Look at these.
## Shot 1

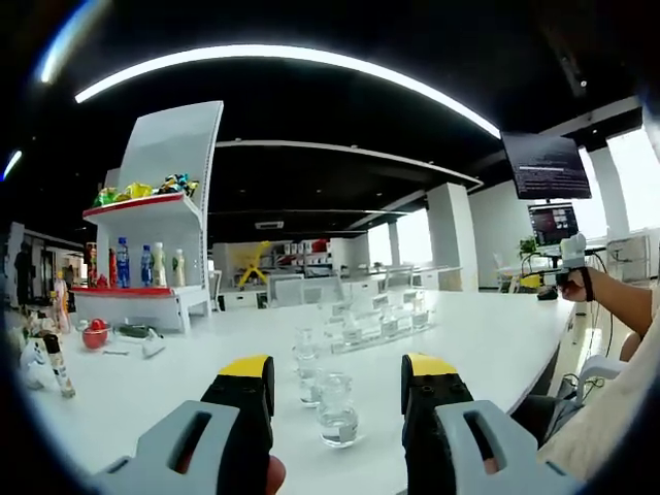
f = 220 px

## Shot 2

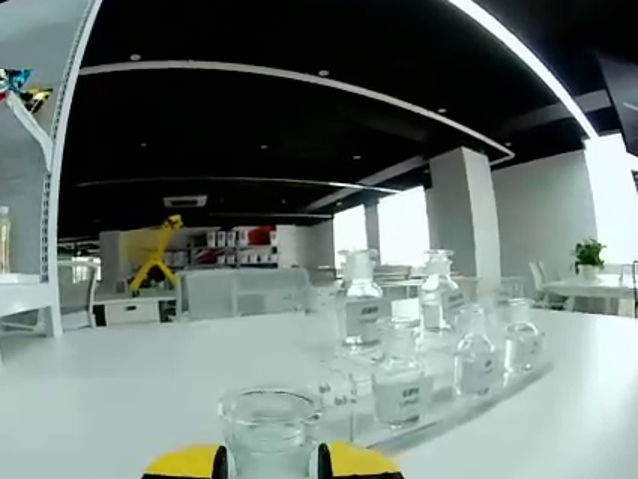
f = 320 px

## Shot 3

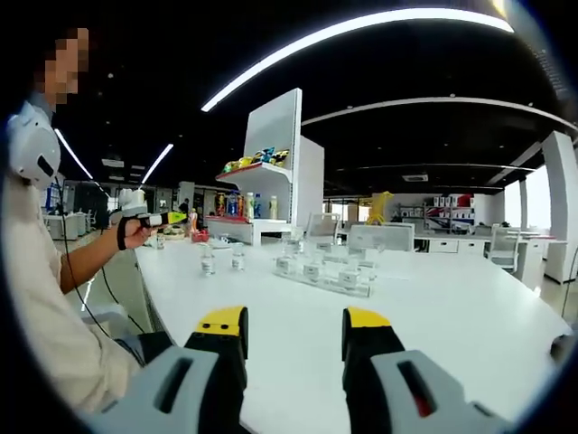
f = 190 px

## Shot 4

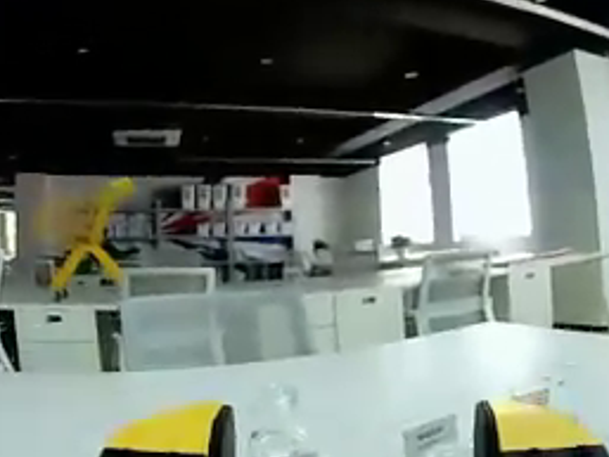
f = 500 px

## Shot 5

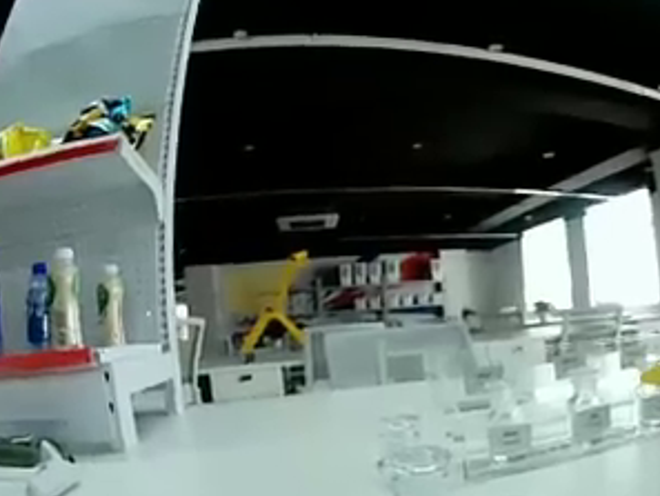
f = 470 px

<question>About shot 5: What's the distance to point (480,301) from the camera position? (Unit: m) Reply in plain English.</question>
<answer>Looks like 5.86 m.</answer>
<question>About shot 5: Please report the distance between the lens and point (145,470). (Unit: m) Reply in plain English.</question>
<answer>The depth is 0.57 m.</answer>
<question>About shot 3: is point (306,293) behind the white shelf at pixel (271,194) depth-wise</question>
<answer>No</answer>
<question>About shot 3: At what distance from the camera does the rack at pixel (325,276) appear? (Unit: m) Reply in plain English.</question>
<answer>That's 0.49 m.</answer>
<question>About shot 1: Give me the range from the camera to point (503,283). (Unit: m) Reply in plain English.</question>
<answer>Depth: 2.12 m.</answer>
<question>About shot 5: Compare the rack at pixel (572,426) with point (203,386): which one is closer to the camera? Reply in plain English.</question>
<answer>The rack at pixel (572,426), it seems.</answer>
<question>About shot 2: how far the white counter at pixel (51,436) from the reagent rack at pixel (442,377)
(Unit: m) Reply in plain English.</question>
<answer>0.36 m</answer>
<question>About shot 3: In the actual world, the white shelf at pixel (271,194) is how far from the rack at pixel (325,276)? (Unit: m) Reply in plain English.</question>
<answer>Somewhere around 1.11 m.</answer>
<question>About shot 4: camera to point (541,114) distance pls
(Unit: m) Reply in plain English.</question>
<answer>Estimated at 4.32 m.</answer>
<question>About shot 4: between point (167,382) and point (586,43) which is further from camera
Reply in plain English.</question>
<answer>It would be point (586,43).</answer>
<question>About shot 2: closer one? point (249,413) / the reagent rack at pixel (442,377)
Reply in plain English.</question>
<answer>Point (249,413), by the look of it.</answer>
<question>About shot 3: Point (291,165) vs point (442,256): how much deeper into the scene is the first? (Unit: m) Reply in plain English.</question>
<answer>Point (291,165) sits 0.58 m further back.</answer>
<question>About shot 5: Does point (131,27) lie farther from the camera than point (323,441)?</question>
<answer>Yes</answer>
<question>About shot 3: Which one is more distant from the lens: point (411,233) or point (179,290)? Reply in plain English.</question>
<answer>Point (411,233), I'd say.</answer>
